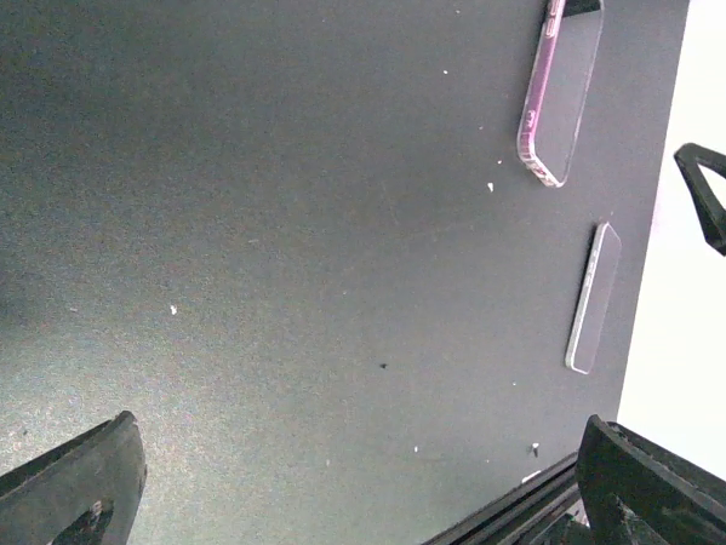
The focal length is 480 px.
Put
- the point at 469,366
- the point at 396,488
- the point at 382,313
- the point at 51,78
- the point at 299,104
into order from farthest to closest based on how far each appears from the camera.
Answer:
the point at 469,366 > the point at 396,488 > the point at 382,313 > the point at 299,104 > the point at 51,78

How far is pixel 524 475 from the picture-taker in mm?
409

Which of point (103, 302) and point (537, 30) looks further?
point (537, 30)

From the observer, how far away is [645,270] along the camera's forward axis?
73.2cm

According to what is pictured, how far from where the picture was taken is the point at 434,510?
0.962ft

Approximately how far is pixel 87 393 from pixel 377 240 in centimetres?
13.0

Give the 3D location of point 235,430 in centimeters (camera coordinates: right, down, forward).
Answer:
(-4.6, 5.7, 17.0)

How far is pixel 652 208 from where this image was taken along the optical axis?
26.05 inches

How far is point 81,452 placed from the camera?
7.5 cm

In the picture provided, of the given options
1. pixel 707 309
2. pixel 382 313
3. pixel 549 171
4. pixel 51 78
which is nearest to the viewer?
pixel 51 78

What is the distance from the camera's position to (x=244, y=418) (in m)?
0.17

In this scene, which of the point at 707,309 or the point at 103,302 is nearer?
the point at 103,302

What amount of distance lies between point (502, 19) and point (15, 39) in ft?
0.82

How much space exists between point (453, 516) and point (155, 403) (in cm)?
24.4

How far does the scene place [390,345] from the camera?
0.23 m

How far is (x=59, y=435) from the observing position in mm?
126

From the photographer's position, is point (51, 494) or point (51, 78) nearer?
point (51, 494)

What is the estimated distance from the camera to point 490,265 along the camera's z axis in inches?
12.02

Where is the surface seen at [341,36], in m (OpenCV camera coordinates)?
(-0.008, -0.091, 0.185)

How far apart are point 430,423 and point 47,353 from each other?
207mm

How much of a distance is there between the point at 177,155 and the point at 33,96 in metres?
0.04

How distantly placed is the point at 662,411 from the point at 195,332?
0.76 m

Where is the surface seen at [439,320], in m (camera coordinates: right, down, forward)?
(0.043, 0.027, 0.267)
